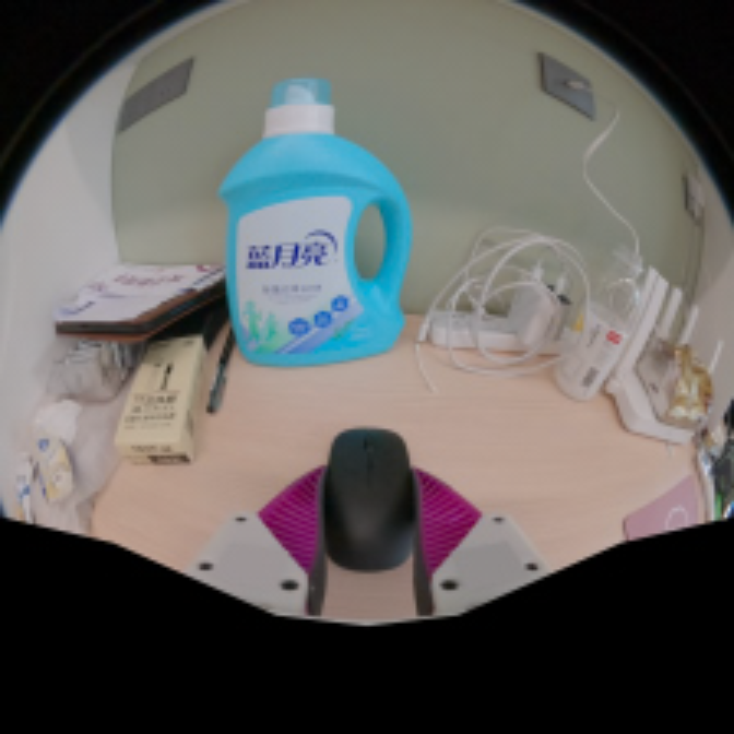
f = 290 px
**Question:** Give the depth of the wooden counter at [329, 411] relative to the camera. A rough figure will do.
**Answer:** Approx. 25 centimetres.

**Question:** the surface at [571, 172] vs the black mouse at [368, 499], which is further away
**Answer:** The surface at [571, 172].

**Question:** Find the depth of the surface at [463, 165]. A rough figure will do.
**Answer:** Approx. 25 centimetres.

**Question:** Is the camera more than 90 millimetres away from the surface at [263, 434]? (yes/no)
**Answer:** Yes.

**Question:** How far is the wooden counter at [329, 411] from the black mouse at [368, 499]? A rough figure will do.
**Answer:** Approx. 13 centimetres.

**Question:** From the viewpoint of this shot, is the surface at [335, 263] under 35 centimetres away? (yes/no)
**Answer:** Yes.

